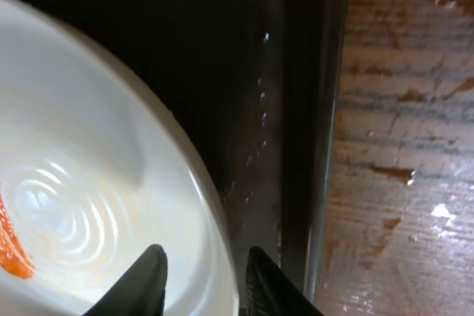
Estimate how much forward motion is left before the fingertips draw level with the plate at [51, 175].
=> Roughly 1.8 inches
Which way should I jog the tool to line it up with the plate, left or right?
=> Left
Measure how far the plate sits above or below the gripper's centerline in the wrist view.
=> Up 0.1 inches
